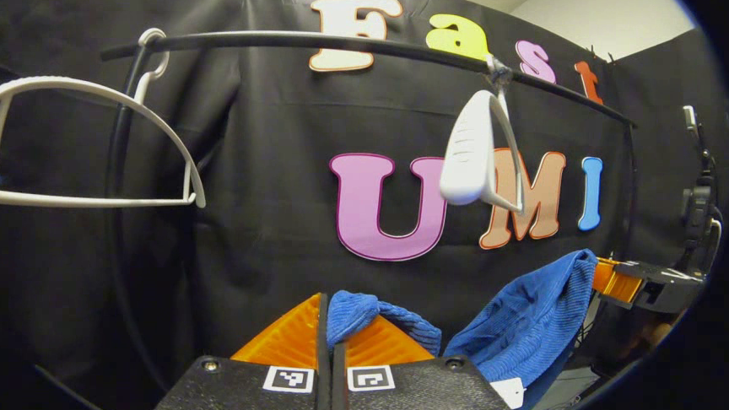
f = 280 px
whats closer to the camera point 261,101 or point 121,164 Point 121,164
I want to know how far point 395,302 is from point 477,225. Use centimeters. Approx. 29.8 centimetres
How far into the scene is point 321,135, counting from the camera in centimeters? Approx. 59.1 centimetres
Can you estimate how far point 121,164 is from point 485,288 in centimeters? Approx. 80.3 centimetres
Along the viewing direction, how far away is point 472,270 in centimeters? Approx. 65.7 centimetres
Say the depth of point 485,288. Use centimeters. Approx. 66.5 centimetres
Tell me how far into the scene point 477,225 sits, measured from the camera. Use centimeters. Approx. 64.7 centimetres
